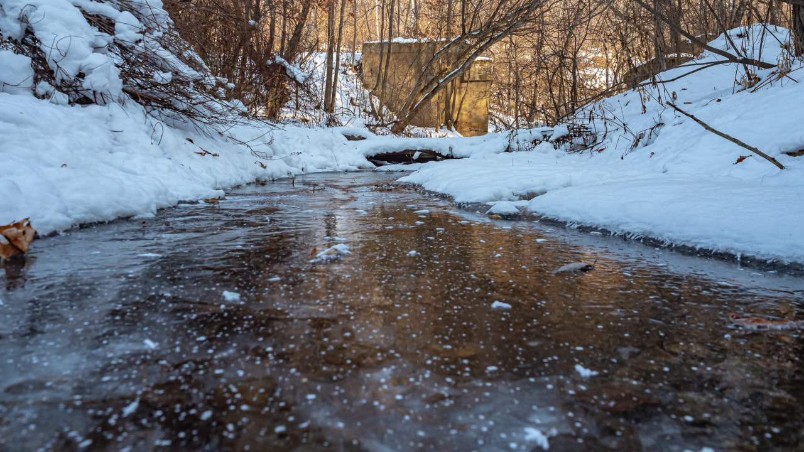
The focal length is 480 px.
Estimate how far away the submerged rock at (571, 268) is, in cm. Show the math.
Edge pixels: (553, 271), (593, 266)
True span ≈ 20.6 cm
Apparent span = sqrt((593 - 553)^2 + (271 - 266)^2) = 40 px
Depth = focal length * true span / apparent span = 480 * 20.6 / 40 = 247.2 cm
